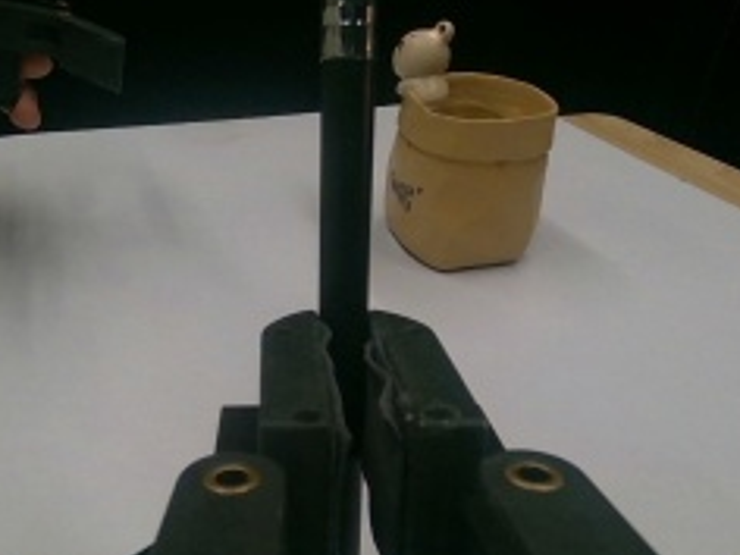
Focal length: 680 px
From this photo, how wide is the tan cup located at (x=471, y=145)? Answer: Around 0.073 metres across.
